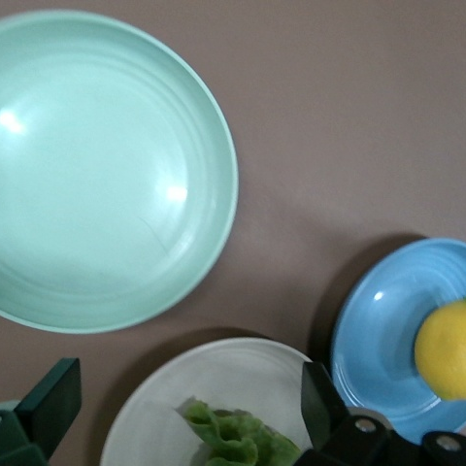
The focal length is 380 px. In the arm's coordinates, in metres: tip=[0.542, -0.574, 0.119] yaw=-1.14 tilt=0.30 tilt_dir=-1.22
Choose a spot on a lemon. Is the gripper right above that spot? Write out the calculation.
Lemon: at (460, 349)
Where the gripper would land: (158, 314)
Error right in the image ≈ 0.243 m
Error up in the image ≈ -0.051 m
Image right, in the arm's axes = (cos(yaw), sin(yaw)) = (cos(-1.14), sin(-1.14)) = (0.418, -0.909)
Image up, in the arm's axes = (-sin(yaw), cos(yaw)) = (0.909, 0.418)
Move = error right * image right + error up * image up = 0.243 * (0.418, -0.909) + (-0.051) * (0.909, 0.418) = (0.055, -0.242) m
New position = tip + move = (0.542, -0.574) + (0.055, -0.242) = (0.597, -0.816) m
Length of the move = sqrt(0.055^2 + (-0.242)^2) = 0.248 m
Lined up (within 0.02 m)? 0.248 >= 0.02, so no
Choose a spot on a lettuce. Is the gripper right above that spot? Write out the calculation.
Lettuce: at (237, 438)
Where the gripper would land: (158, 314)
Error right in the image ≈ 0.057 m
Error up in the image ≈ -0.108 m
Image right, in the arm's axes = (cos(yaw), sin(yaw)) = (cos(-1.14), sin(-1.14)) = (0.418, -0.909)
Image up, in the arm's axes = (-sin(yaw), cos(yaw)) = (0.909, 0.418)
Move = error right * image right + error up * image up = 0.057 * (0.418, -0.909) + (-0.108) * (0.909, 0.418) = (-0.074, -0.097) m
New position = tip + move = (0.542, -0.574) + (-0.074, -0.097) = (0.468, -0.671) m
Length of the move = sqrt((-0.074)^2 + (-0.097)^2) = 0.122 m
Lined up (within 0.02 m)? 0.122 >= 0.02, so no
